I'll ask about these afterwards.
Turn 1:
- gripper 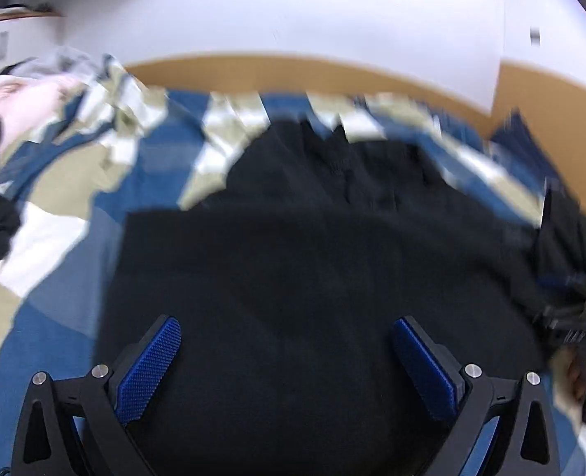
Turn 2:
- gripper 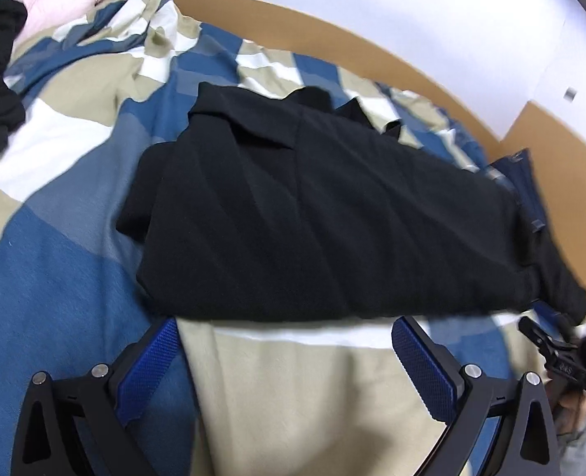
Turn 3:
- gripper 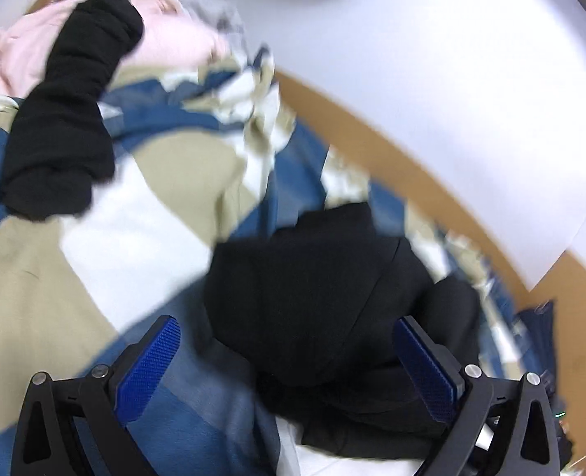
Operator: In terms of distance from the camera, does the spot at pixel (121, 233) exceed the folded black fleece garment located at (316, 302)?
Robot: Yes
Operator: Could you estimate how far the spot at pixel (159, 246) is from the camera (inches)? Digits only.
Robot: 8.2
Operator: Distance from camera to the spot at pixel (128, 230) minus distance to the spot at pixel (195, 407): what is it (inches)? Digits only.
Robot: 3.1
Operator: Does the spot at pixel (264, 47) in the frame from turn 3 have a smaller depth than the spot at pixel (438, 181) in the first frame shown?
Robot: No
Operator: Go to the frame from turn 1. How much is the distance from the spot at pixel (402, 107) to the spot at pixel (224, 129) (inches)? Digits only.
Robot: 27.2
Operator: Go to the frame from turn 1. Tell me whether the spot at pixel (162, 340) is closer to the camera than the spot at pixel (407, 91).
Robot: Yes
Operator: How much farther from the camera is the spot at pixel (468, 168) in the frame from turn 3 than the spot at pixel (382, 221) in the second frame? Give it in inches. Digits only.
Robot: 28.5
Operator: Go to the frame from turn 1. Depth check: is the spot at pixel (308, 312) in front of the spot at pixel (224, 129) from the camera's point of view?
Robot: Yes
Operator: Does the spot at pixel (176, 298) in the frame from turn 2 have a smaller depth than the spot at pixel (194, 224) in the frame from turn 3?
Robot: Yes
